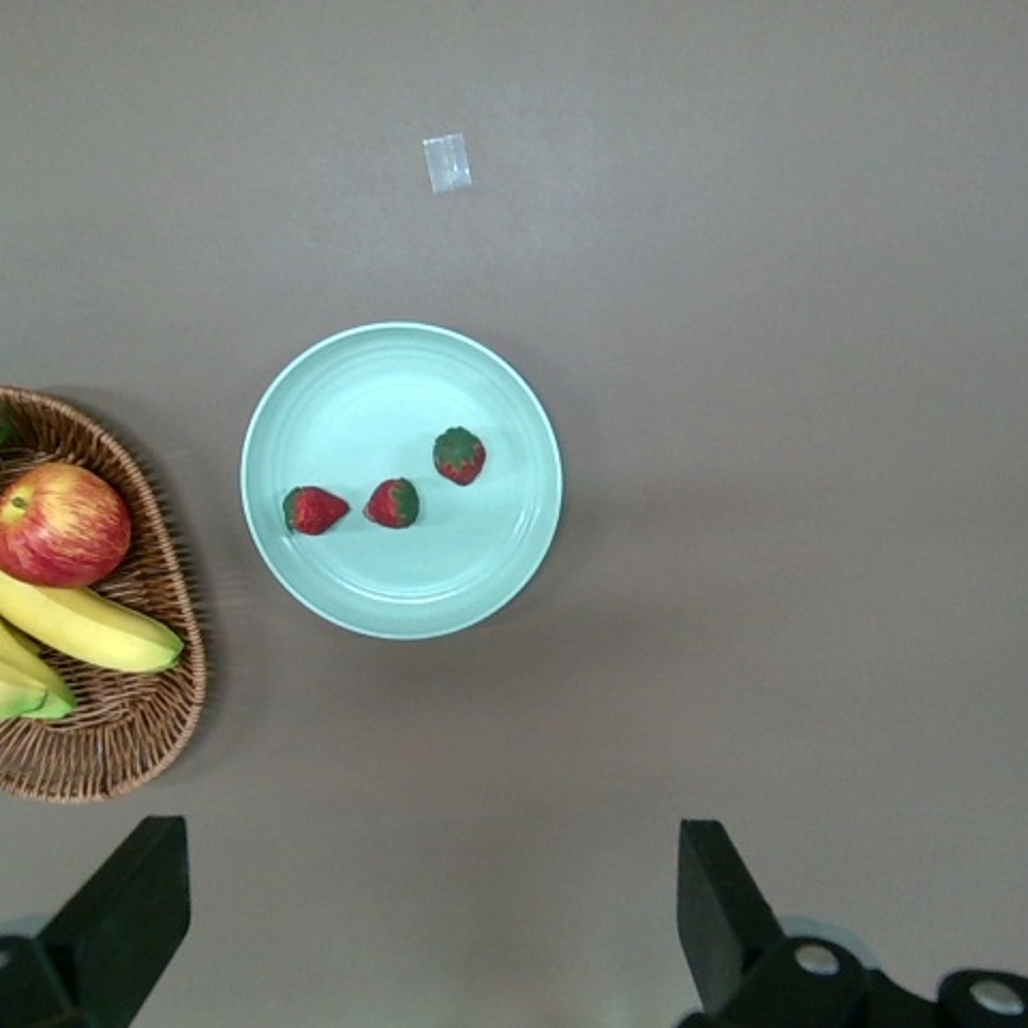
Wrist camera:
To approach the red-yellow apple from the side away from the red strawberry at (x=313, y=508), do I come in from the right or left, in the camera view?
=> left
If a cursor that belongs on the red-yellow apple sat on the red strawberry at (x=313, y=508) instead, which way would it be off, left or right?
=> right
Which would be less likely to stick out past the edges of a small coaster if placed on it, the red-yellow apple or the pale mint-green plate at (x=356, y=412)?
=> the red-yellow apple
